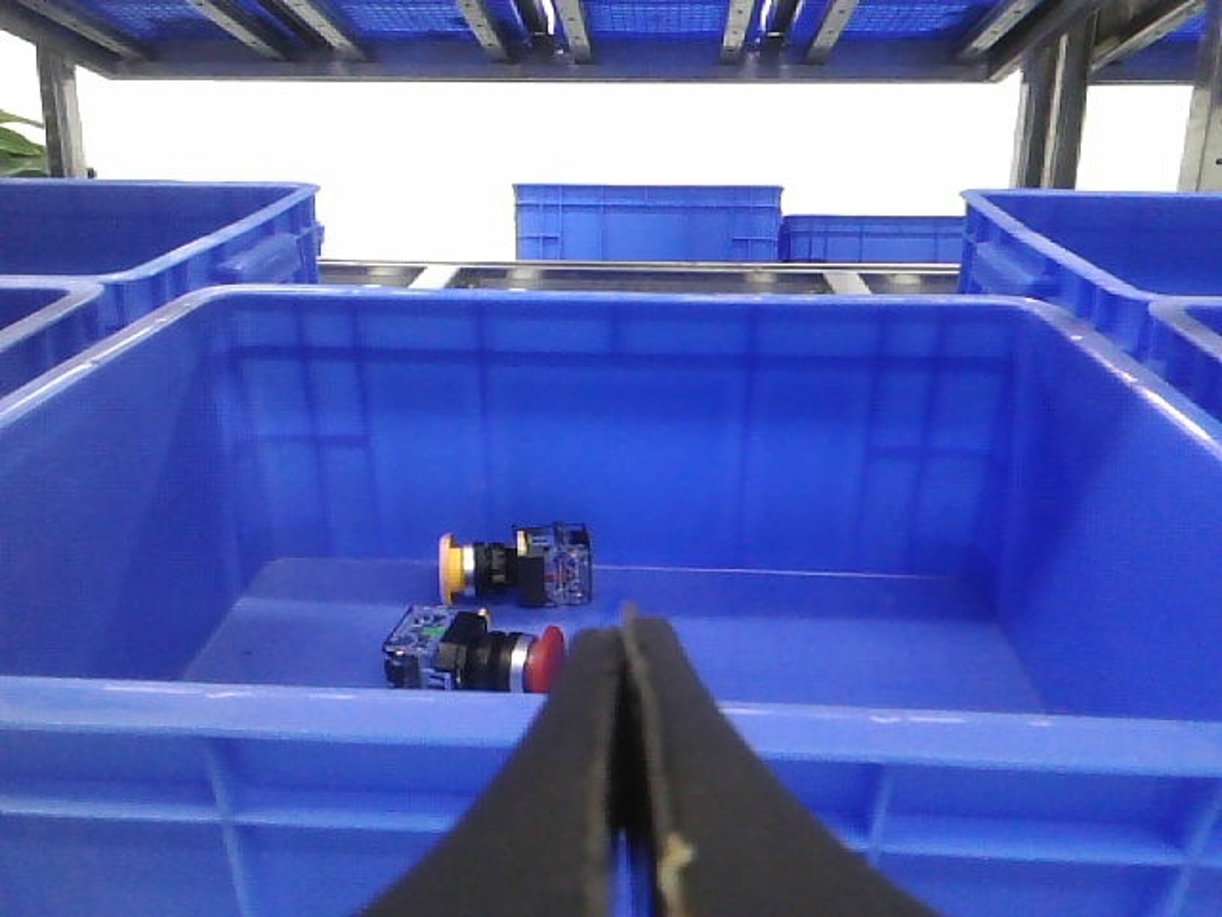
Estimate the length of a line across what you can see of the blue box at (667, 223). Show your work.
Real size: about 42.5 cm
Opposite edges: (516, 223), (779, 223)
Apparent size = 779 - 516 = 263 px
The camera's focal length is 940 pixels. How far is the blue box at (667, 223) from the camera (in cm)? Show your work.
Distance = focal length * real size / apparent size = 940 * 42.5 / 263 = 151.9 cm
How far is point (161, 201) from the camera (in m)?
0.797
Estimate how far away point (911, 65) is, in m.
1.992
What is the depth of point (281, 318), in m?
0.485
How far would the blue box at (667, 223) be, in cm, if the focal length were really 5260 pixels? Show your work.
Distance = focal length * real size / apparent size = 5260 * 42.5 / 263 = 850.0 cm
